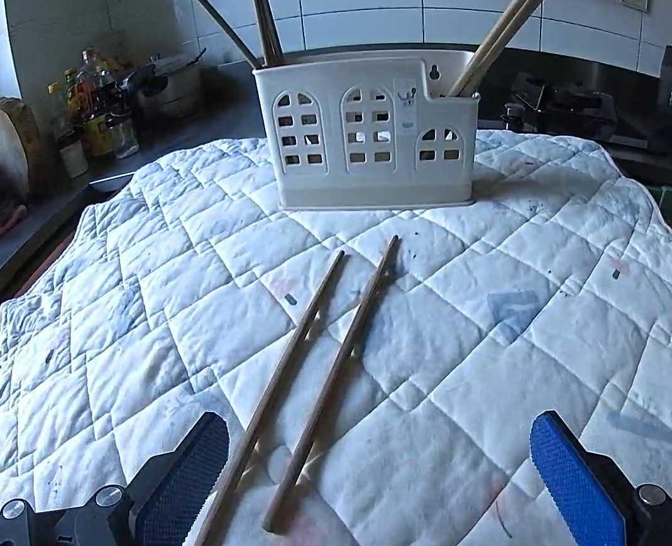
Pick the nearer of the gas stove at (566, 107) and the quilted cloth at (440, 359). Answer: the quilted cloth
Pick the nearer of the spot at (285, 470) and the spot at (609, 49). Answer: the spot at (285, 470)
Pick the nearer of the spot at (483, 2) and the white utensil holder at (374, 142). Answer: the white utensil holder at (374, 142)
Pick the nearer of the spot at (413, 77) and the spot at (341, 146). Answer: the spot at (413, 77)
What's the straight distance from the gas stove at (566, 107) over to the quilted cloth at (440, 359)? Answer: 75.6 centimetres
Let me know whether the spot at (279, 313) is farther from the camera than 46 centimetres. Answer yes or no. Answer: no
